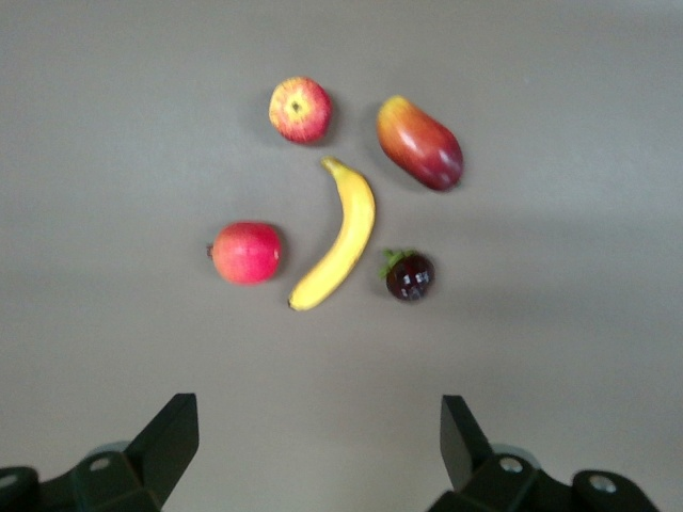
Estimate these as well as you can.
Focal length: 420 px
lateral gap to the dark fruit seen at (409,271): 0.084 m to the right.
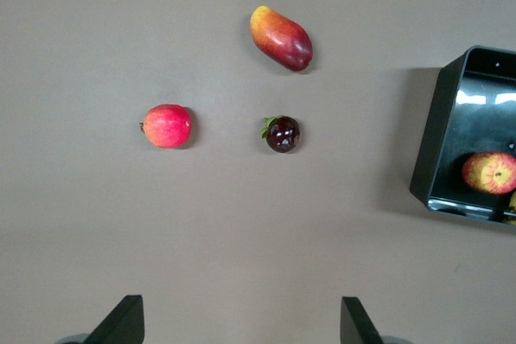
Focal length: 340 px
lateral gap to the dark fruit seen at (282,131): 0.041 m to the right.
